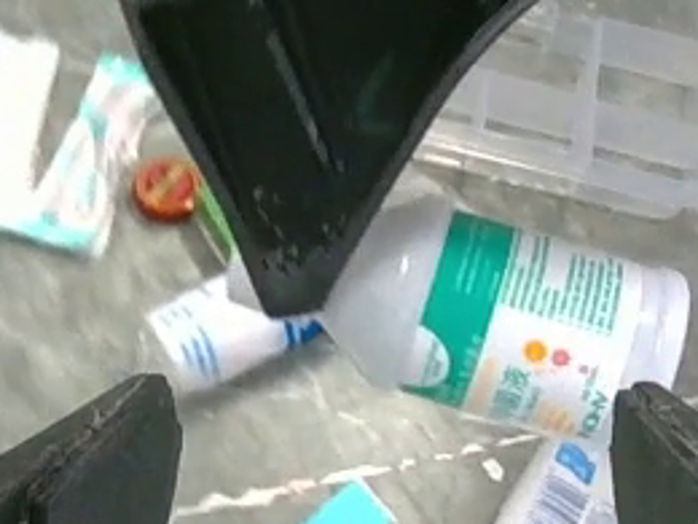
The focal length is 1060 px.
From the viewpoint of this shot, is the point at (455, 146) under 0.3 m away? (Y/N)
N
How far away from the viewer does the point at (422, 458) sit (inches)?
Around 14.6 in.
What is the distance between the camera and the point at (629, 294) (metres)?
Roughly 0.222 m.
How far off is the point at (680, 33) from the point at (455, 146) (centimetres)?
Approximately 14.1 cm.
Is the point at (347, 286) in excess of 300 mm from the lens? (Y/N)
N
